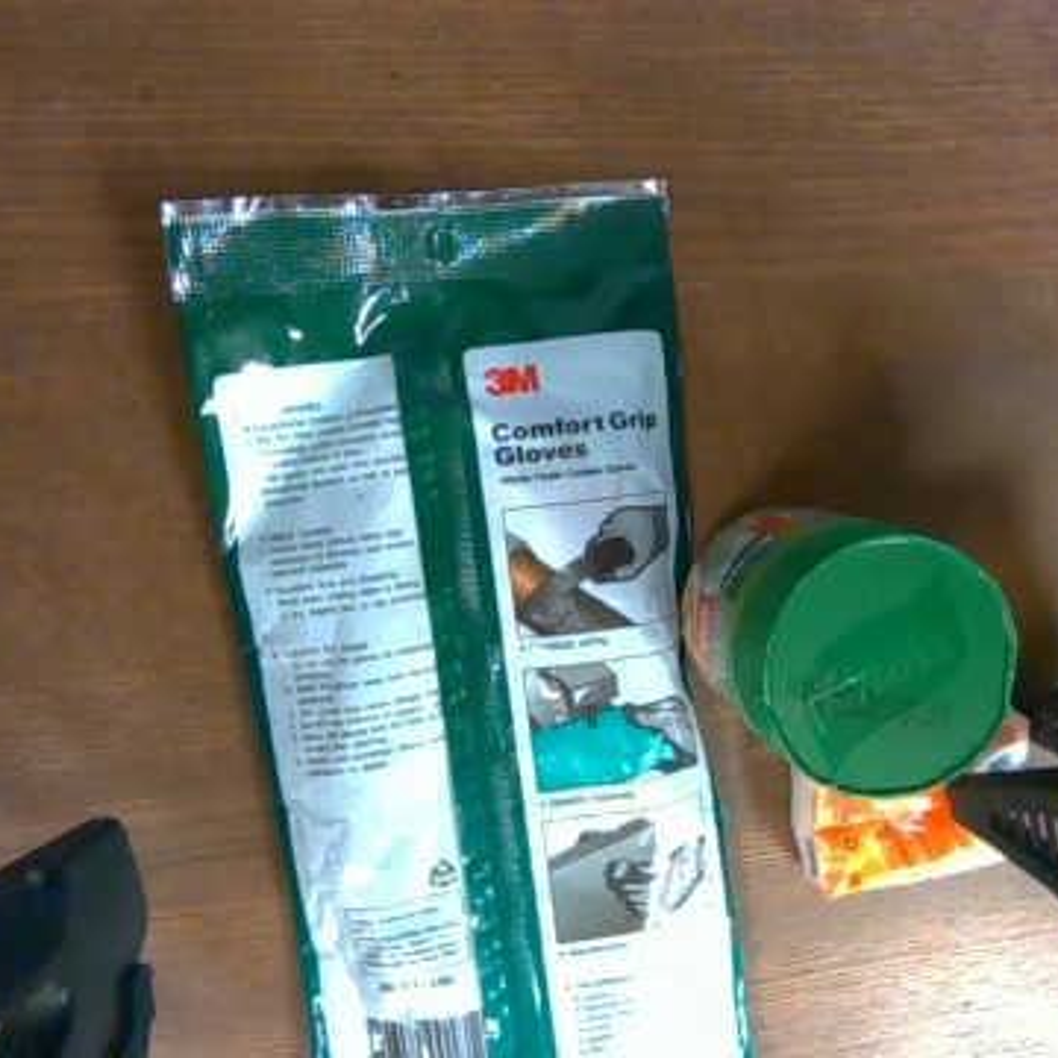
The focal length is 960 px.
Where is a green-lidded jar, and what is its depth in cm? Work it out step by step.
Location: (865, 648)
Opposite edges: (826, 788), (870, 522)
Apparent size = √((870 − 826)² + (788 − 522)²) = 270 px
Actual size ≈ 6.5 cm
Distance = focal length × actual size ÷ apparent size = 960 × 6.5 ÷ 270 = 23.1 cm
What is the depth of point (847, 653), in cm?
22.6
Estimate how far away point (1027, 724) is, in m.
0.316
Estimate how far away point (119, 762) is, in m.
0.280
